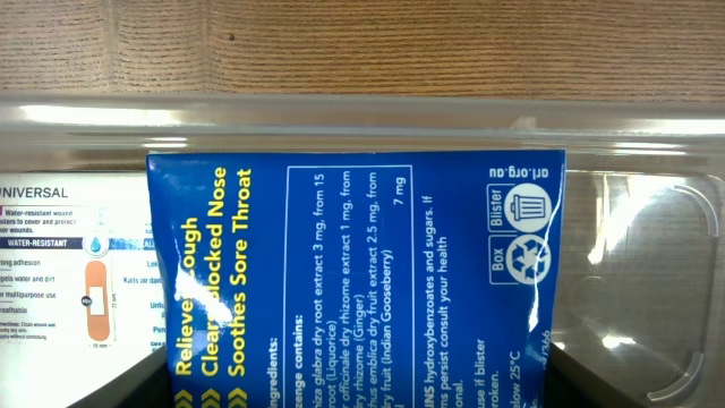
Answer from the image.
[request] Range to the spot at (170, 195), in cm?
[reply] 7
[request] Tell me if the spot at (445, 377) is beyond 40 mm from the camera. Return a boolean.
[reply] True
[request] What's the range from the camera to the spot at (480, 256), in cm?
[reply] 7
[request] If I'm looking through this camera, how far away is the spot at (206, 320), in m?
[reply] 0.07
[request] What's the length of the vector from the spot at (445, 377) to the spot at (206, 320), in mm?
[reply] 44
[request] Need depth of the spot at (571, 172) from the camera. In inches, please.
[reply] 6
